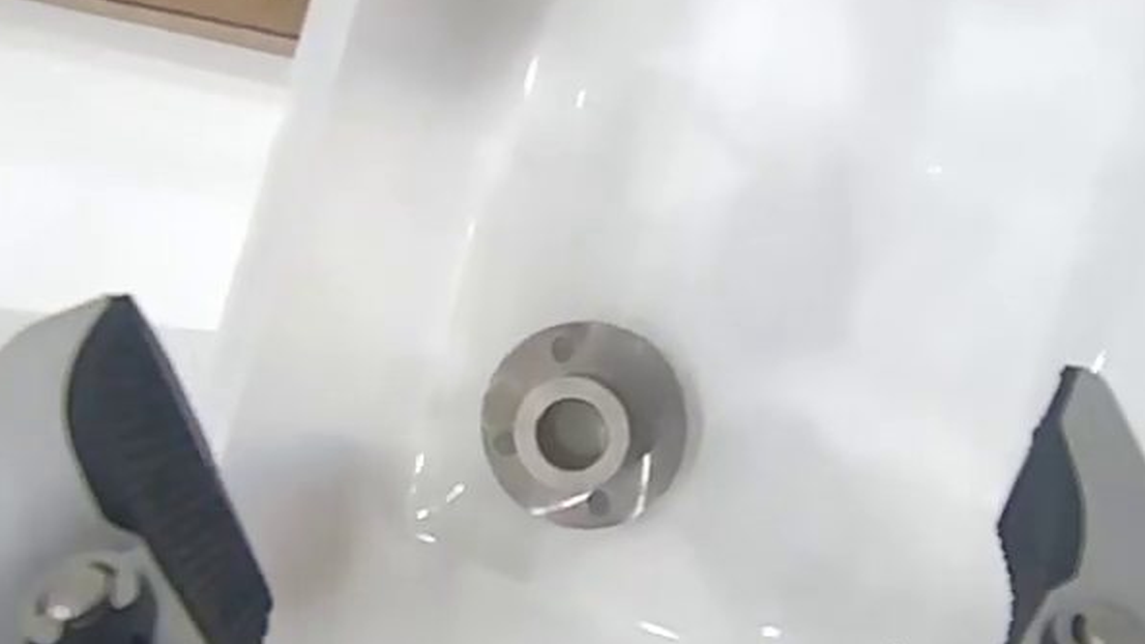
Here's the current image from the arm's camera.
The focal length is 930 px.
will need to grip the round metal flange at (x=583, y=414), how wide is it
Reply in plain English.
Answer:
The width of the round metal flange at (x=583, y=414) is 2.1 inches.
